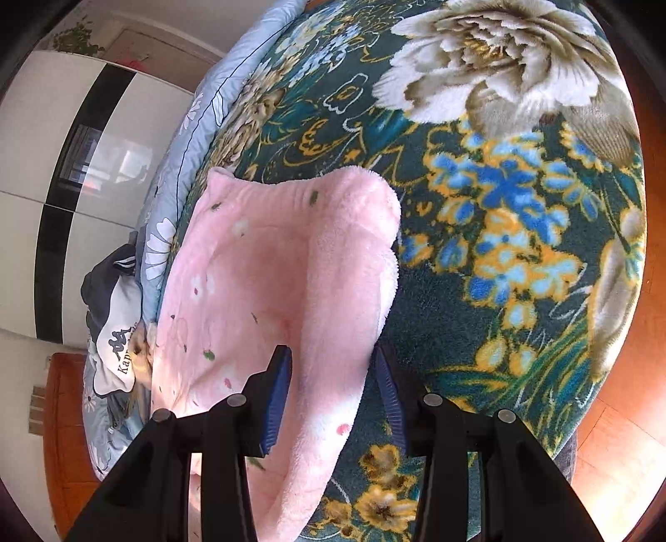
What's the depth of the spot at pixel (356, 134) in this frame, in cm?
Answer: 17.2 centimetres
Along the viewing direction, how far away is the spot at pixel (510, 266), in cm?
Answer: 9.7 centimetres
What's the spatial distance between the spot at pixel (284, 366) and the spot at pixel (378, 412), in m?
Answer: 0.062 metres
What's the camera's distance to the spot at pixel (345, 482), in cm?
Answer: 13.1 centimetres
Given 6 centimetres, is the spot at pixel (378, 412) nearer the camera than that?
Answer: nope
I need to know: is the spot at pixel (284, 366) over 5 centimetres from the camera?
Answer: yep
